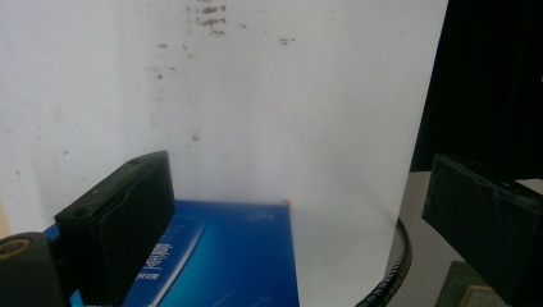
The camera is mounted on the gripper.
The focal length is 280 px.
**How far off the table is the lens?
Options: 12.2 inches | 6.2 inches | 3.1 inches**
12.2 inches

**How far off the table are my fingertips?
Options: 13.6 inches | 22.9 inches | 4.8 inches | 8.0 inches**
8.0 inches

